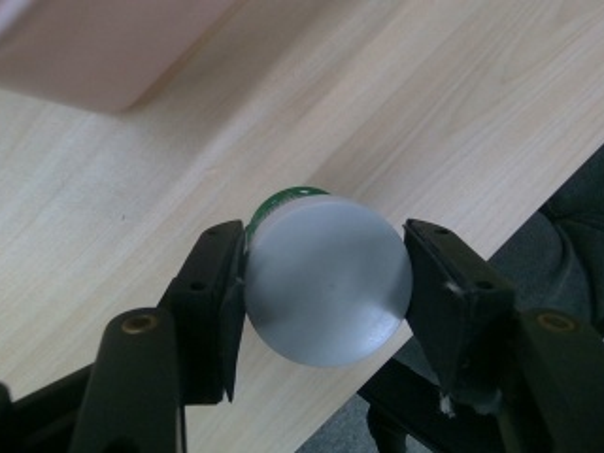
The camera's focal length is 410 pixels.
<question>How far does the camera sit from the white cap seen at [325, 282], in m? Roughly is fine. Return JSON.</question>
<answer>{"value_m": 0.09}</answer>
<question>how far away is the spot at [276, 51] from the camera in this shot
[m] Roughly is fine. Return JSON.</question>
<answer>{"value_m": 0.20}</answer>
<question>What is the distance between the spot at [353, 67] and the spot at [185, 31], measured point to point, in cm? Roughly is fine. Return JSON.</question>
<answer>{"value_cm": 8}</answer>
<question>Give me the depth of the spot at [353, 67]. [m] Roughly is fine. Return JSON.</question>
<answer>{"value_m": 0.21}</answer>
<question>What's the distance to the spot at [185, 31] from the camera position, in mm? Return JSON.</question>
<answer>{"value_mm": 168}</answer>
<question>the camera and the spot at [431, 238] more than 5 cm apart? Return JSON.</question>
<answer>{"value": true}</answer>
